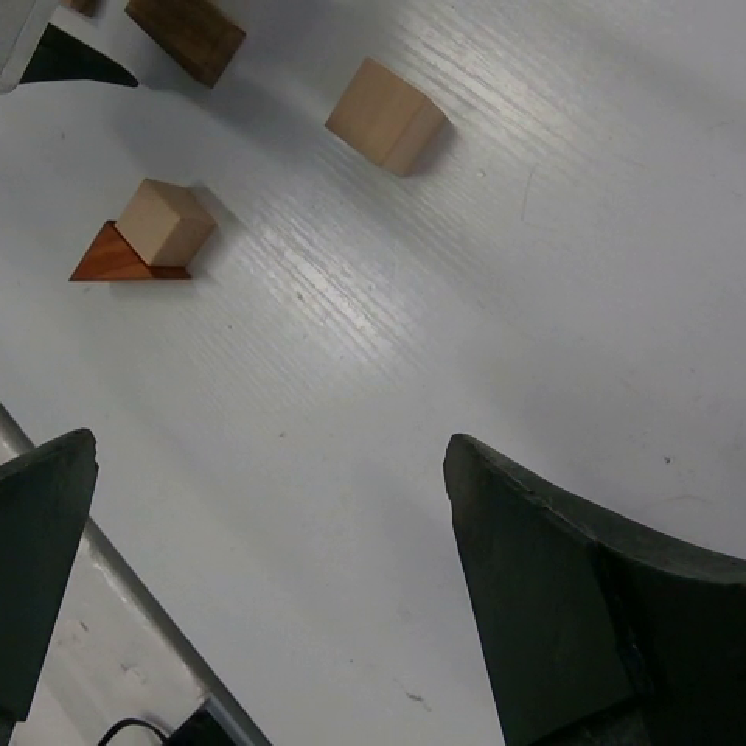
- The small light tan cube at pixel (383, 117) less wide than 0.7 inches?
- no
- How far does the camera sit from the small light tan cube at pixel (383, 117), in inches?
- 8.9 inches
